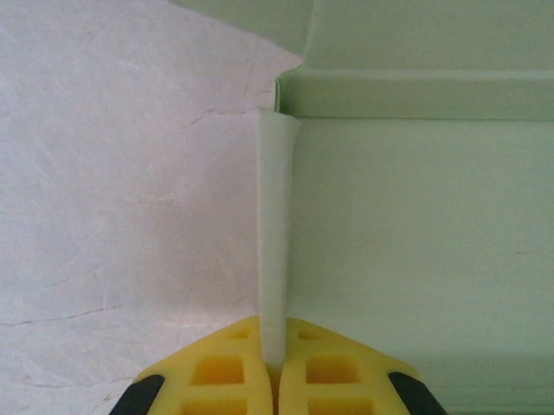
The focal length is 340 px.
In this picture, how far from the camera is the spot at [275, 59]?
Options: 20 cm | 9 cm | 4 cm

9 cm

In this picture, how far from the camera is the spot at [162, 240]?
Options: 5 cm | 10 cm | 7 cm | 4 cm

10 cm

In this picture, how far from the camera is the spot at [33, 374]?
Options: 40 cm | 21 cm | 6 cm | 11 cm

11 cm

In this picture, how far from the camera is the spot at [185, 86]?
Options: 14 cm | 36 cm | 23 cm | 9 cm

9 cm

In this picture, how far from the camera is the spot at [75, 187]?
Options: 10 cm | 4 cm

10 cm

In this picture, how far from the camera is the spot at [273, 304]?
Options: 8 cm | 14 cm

8 cm

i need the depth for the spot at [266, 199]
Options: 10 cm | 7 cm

10 cm

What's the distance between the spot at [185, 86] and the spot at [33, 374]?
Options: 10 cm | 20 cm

10 cm

